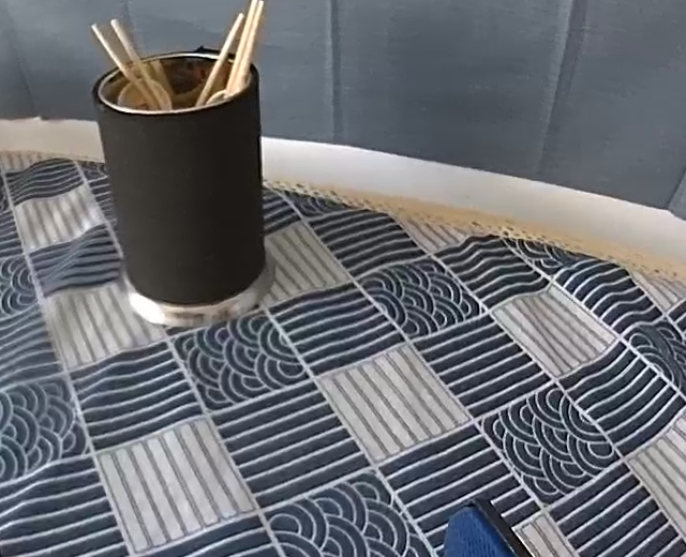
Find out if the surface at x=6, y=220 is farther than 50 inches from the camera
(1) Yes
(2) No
2

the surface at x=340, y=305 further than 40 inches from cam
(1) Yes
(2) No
2

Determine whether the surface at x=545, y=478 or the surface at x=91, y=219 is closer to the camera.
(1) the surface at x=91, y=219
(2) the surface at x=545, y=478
2

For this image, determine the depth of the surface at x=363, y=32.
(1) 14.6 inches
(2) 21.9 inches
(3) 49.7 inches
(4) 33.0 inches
2

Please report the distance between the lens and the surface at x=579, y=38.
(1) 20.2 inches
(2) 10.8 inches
1

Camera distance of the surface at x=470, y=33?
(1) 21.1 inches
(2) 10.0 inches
1

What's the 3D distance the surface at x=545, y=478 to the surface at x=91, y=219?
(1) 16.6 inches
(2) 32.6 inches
1

